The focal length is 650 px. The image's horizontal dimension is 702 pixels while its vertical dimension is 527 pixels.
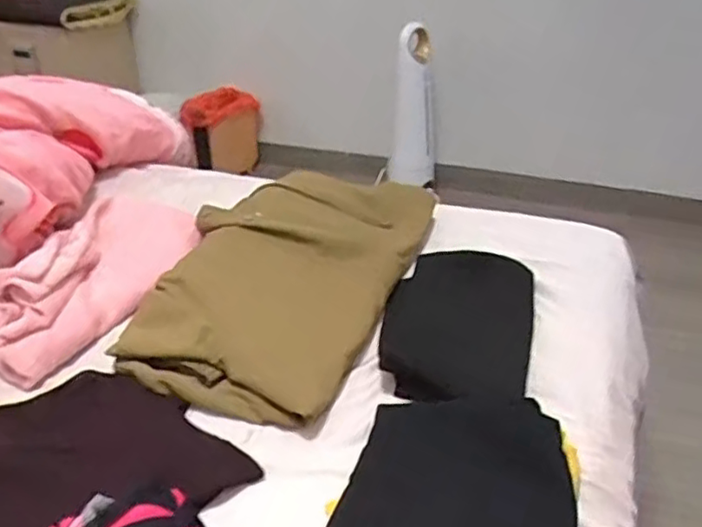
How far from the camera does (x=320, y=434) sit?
0.691 metres

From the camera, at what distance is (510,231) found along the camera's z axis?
1035mm

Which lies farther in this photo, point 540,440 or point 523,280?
point 523,280

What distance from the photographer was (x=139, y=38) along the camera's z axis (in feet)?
8.693

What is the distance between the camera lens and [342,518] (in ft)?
1.859

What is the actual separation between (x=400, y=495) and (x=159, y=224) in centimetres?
59.2

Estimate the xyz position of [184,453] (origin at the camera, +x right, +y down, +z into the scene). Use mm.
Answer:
(-168, 191, 655)

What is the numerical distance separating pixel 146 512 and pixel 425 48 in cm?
159.3

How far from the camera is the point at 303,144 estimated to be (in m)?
2.462

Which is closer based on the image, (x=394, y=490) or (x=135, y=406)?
(x=394, y=490)

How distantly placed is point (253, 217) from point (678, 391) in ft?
3.895

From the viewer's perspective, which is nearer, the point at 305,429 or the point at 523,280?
the point at 305,429

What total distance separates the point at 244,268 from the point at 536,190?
5.762 ft

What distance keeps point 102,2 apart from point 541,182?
162.8 cm

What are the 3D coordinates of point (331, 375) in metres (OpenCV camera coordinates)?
(-0.022, 0.129, 0.749)

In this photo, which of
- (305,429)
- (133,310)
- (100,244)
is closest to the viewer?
(305,429)

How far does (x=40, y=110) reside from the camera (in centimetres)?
102.2

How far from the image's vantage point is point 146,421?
2.240 ft

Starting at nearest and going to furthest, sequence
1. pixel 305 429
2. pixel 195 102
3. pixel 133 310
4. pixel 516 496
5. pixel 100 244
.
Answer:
pixel 516 496 → pixel 305 429 → pixel 133 310 → pixel 100 244 → pixel 195 102

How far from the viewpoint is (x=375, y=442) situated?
630 mm

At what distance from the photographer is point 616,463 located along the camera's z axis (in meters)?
0.674

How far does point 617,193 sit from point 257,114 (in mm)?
1347

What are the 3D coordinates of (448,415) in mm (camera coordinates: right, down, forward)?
(93, 146, 624)
